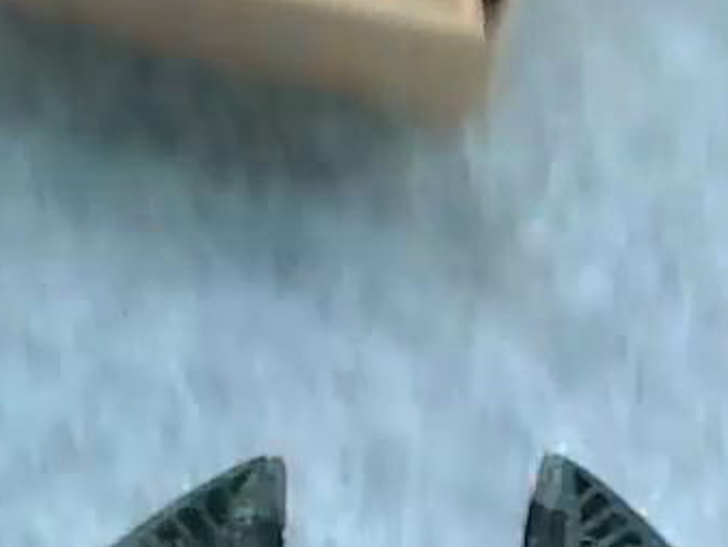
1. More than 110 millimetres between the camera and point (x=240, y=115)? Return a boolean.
True
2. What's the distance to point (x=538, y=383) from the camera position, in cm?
19.5 centimetres
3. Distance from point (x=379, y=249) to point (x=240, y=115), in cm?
4.2 centimetres
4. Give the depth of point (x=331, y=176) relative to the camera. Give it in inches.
8.1 inches
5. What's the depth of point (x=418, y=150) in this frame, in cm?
20.6 centimetres
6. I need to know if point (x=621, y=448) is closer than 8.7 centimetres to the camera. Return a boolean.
False
